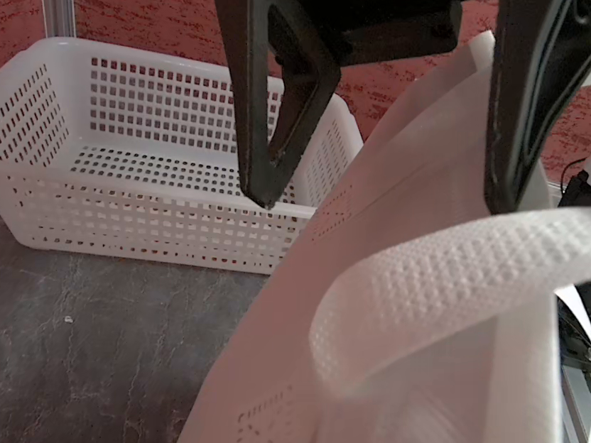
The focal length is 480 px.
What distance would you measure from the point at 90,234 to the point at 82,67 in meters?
0.231

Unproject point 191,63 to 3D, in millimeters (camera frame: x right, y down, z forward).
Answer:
(-122, -174, 575)

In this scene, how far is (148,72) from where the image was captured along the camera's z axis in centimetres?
57.2

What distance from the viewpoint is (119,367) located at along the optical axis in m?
0.368

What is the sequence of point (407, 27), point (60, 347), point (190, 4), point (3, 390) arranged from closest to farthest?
point (407, 27)
point (3, 390)
point (60, 347)
point (190, 4)

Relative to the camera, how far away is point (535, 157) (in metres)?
0.116

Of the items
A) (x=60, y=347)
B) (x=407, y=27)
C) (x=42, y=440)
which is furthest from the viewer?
(x=60, y=347)

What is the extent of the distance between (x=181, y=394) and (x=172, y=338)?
52 millimetres

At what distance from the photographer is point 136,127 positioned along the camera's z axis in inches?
23.37

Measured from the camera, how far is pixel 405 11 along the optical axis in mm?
172

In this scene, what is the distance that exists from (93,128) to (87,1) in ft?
1.032

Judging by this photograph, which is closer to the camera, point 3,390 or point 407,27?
point 407,27

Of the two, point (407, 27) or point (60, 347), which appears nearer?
point (407, 27)

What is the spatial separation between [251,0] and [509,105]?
8.4 centimetres

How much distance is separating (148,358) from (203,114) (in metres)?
0.313

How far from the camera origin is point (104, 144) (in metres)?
0.589

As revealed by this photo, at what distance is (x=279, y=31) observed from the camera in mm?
170

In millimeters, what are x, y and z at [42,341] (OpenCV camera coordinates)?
(-193, 87, 373)

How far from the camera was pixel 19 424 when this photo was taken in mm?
320

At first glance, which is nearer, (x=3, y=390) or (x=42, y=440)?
(x=42, y=440)

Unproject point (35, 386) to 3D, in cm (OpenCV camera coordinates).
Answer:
(-18.3, 11.0, 34.3)

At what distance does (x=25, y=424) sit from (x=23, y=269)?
146mm

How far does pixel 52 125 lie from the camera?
528mm
